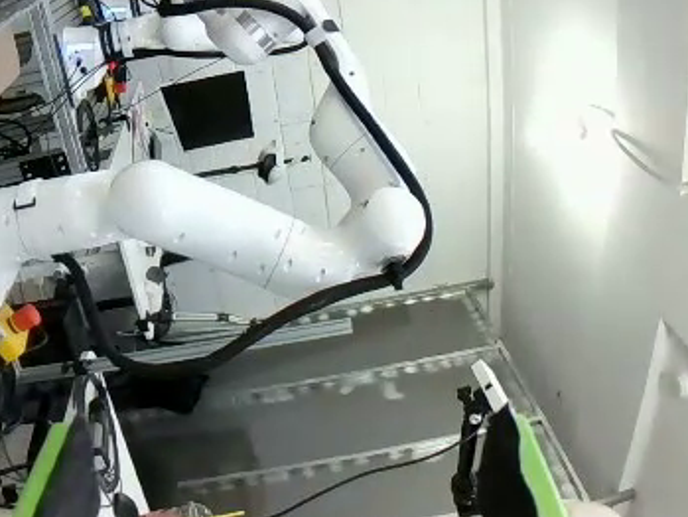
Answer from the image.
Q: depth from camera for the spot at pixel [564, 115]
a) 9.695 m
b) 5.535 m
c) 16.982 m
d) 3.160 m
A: d
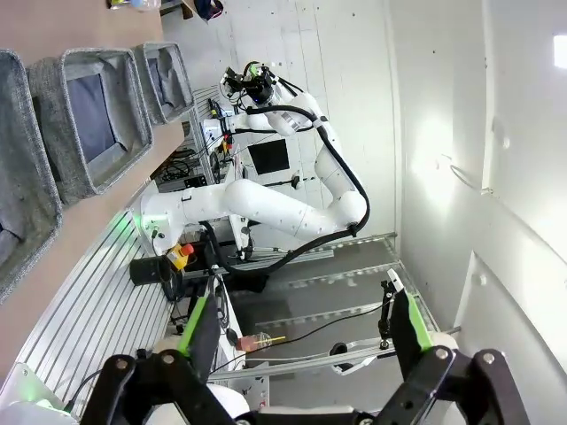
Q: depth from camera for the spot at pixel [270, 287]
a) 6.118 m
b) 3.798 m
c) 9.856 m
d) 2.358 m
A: b
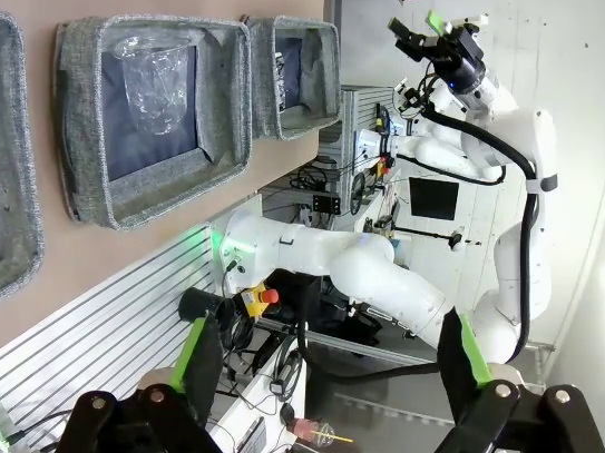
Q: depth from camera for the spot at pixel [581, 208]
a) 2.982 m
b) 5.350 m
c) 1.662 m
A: a
